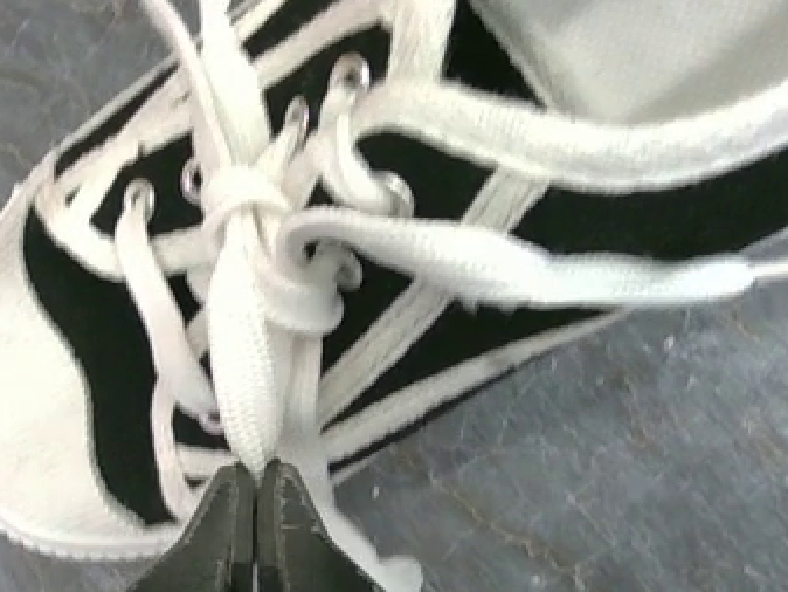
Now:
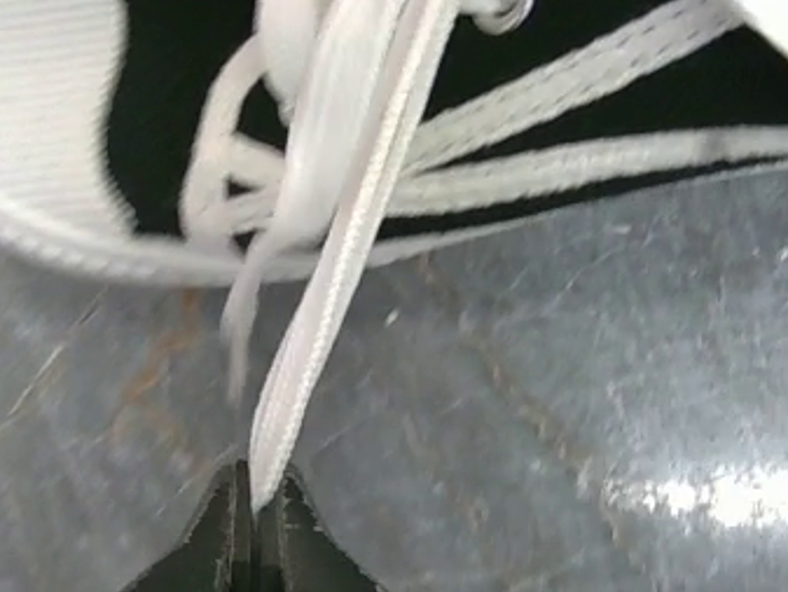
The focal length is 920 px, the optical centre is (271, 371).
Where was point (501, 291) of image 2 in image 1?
[453, 443]
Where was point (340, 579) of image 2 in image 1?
on the gripper
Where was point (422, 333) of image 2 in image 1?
[403, 496]
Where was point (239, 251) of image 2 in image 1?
hidden
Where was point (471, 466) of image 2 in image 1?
out of view
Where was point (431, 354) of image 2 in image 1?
[417, 513]
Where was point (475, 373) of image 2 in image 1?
[458, 517]
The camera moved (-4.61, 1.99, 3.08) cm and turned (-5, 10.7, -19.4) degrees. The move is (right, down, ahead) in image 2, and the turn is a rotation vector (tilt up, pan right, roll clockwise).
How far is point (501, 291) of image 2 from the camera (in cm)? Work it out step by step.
Match in image 1: (453, 443)
Lens distortion: small
Corrected for the turn = (453, 443) rotated by (5, -10.7, 19.4) degrees = (262, 390)
Disparity in x = 262 − 501 = -239 px
Pixels from centre = 262 − 271 = -9 px
Depth = (focal length × move right − pixels from centre × move ahead) / disparity = (920 × (-4.61) − (-9) × 3.08) / (-239) = (-4241.2 − (-27.72)) / (-239) = -4213.48 / (-239) = 17.6 cm
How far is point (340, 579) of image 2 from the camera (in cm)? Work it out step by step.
Match in image 1: it moves with the camera, so can't triangulate
Depth ≈ 9.8 cm
